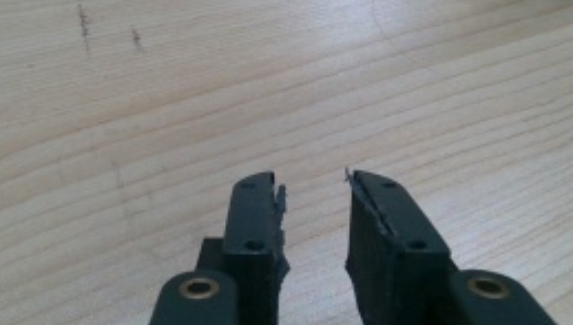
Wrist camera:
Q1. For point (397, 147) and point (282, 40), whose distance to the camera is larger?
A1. Point (282, 40)

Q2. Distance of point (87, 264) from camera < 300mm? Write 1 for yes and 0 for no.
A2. 1

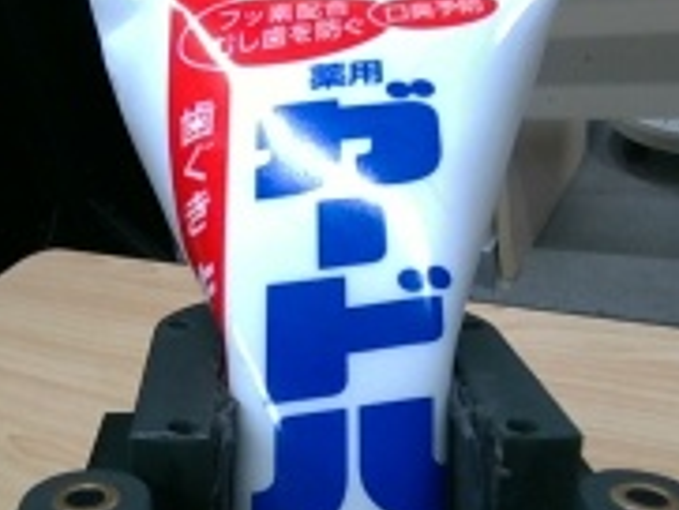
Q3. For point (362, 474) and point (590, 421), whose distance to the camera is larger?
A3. Point (590, 421)

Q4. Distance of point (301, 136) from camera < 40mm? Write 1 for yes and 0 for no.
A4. 0

